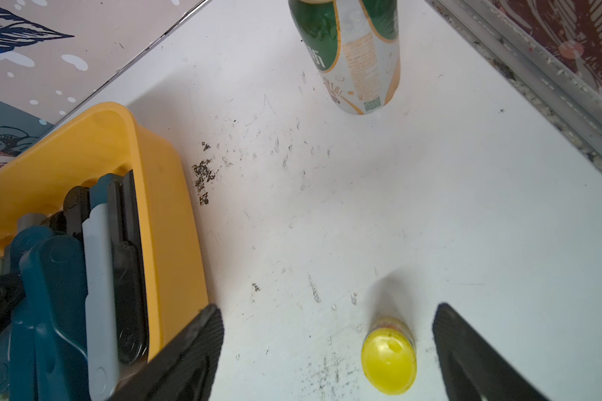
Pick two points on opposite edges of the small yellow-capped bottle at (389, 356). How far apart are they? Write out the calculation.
Physical size ≈ 3.3 cm
Opposite edges: (361, 356), (416, 356)
Size in pixels = 416 − 361 = 55 px
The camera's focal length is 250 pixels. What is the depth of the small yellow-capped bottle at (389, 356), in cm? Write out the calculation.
Distance = focal length × physical size / size in pixels = 250 × 3.3 / 55 = 15.0 cm
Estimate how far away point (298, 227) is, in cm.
22.7
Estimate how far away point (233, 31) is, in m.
0.32
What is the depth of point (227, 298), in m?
0.23
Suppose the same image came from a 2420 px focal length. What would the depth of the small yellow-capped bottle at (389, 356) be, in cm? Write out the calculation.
Distance = focal length × physical size / size in pixels = 2420 × 3.3 / 55 = 145.2 cm
